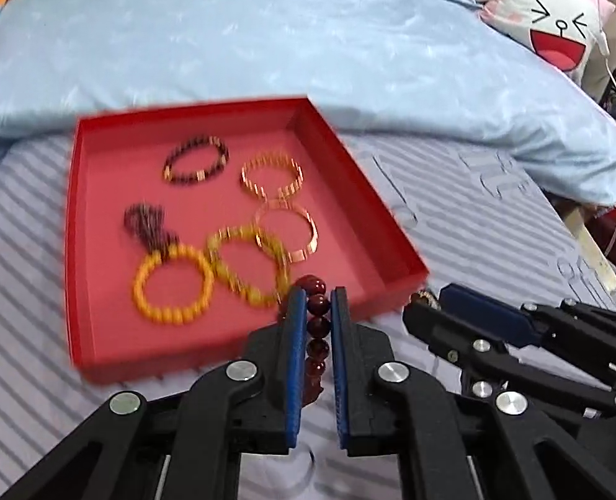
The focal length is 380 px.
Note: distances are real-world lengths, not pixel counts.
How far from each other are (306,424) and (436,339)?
0.122 meters

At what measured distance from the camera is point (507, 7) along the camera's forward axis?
0.827 m

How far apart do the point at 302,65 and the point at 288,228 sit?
24.8 cm

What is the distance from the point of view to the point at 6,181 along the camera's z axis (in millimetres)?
286

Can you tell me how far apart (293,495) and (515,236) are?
0.334 metres

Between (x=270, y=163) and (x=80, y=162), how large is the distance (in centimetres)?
18.4

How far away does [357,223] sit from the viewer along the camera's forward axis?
1.089ft

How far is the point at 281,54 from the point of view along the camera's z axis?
1.496 feet

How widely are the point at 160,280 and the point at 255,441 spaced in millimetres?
225

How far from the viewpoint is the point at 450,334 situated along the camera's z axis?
0.499ft

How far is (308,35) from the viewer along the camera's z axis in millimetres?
513

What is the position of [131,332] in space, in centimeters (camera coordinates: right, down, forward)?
(-12.1, 6.0, 24.1)

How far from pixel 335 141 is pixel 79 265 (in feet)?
0.802

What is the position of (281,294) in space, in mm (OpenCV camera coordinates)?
(-19, 33, 280)

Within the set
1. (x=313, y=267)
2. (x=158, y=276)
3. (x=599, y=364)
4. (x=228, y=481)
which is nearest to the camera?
(x=228, y=481)

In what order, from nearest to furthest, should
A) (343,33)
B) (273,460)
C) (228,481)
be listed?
(228,481)
(273,460)
(343,33)

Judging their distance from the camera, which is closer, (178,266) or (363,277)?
(178,266)

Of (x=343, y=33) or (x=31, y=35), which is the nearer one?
(x=31, y=35)

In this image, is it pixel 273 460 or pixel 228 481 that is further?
pixel 273 460

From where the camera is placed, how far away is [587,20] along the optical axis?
73.7cm

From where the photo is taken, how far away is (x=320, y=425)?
23.2 centimetres

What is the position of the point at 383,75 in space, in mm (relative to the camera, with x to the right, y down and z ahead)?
(104, -237, 476)

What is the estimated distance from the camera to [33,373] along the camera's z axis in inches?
7.97
